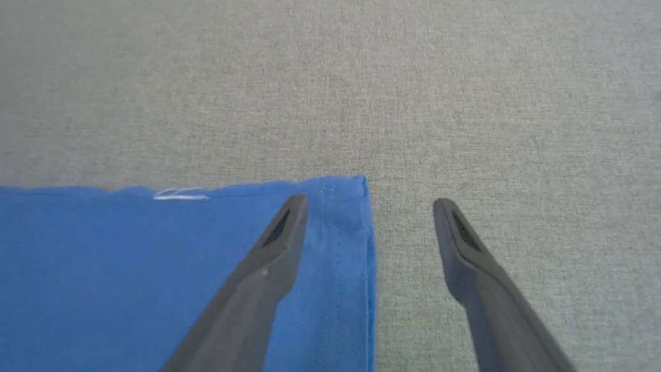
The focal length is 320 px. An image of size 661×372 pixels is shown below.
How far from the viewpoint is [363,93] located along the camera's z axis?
174 mm

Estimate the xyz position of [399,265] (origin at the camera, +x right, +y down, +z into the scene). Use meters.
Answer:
(0.030, 0.035, 0.138)

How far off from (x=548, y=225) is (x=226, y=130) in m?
0.167

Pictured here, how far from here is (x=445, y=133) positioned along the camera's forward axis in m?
0.160

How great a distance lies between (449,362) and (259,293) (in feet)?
0.304

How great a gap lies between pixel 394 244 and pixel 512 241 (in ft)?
0.174

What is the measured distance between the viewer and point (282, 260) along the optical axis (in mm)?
83

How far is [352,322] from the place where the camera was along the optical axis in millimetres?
128

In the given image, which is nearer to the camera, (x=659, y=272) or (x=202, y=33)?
(x=659, y=272)

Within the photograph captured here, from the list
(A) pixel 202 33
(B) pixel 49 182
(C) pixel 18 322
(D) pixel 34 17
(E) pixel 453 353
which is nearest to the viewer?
(E) pixel 453 353

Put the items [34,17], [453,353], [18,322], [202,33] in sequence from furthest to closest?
[34,17]
[202,33]
[18,322]
[453,353]

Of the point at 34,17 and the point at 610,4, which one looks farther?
the point at 34,17

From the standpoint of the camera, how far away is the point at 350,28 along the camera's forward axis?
19.6cm

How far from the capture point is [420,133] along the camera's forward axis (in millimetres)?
161

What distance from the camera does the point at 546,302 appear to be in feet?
0.415

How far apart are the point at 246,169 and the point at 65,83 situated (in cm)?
13.9

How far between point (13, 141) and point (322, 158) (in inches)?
7.06

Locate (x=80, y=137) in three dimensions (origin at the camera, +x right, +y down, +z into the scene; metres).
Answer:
(-0.138, -0.027, 0.183)

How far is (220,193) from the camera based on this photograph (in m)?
0.156

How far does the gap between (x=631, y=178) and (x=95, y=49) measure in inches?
12.69

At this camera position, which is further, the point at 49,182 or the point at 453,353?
the point at 49,182

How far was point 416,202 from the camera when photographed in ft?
0.483

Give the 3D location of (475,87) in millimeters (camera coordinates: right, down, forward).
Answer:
(81, -55, 169)
